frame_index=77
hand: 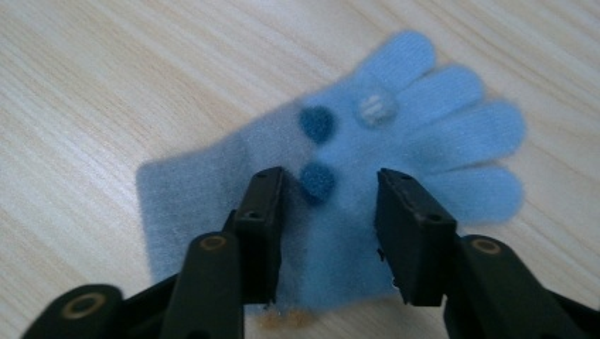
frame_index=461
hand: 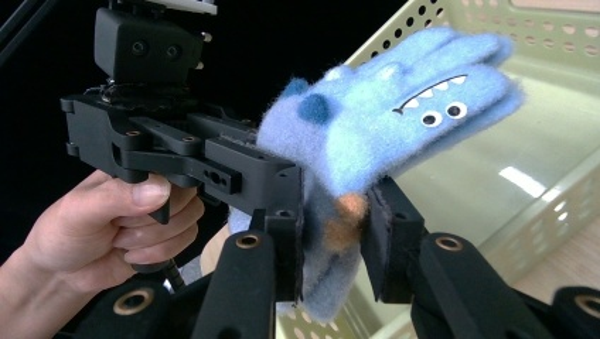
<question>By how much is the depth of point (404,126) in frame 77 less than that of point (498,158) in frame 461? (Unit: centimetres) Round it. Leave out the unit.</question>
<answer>15</answer>
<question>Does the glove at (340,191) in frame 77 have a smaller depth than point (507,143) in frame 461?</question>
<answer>yes</answer>
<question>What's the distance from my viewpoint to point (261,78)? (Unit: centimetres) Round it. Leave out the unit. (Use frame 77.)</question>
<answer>12</answer>
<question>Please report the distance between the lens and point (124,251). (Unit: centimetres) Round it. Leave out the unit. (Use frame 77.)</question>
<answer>11</answer>
